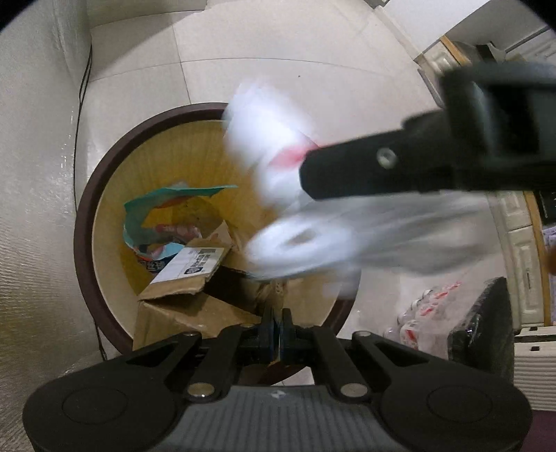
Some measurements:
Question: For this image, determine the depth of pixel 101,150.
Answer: 40 cm

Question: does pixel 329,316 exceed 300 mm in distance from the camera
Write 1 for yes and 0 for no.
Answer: 0

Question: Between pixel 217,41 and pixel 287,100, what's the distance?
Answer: 29 cm

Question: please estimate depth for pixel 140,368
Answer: 7 cm

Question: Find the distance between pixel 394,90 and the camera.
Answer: 77 cm

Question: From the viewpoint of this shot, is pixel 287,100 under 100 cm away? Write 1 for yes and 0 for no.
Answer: 1

